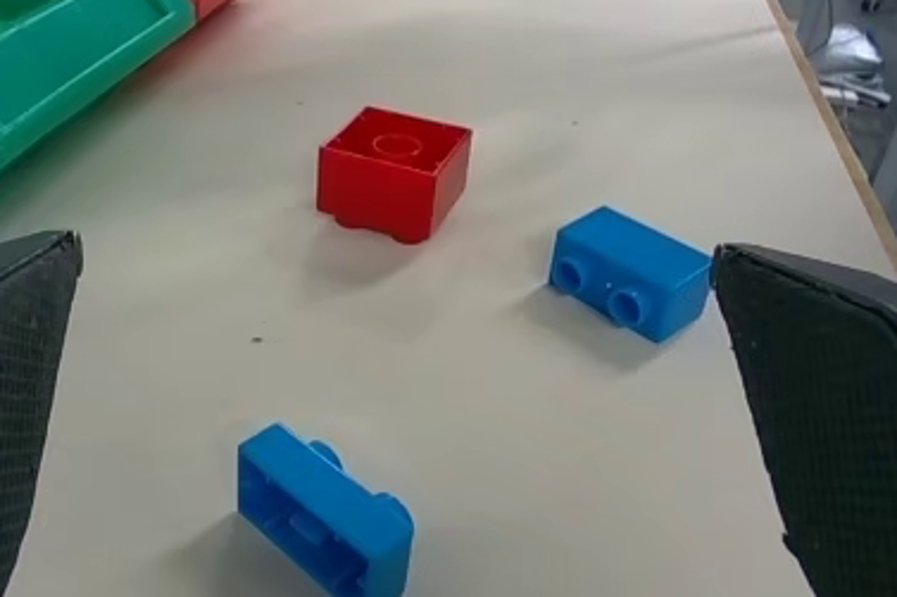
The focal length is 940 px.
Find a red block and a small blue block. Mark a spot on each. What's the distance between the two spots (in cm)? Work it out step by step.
Red block: pixel (393, 170), depth ≈ 24.0 cm
Small blue block: pixel (631, 272), depth ≈ 21.4 cm
Gap in the image plane ≈ 5.8 cm
Depth gap = 24.0 − 21.4 = 2.6 cm
Straight-line distance = √(gap in the image plane² + depth gap²) = √(5.8² + 2.6²) = 6.4 cm
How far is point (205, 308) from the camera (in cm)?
21.8
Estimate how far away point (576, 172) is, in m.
0.284
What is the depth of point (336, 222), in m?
0.254
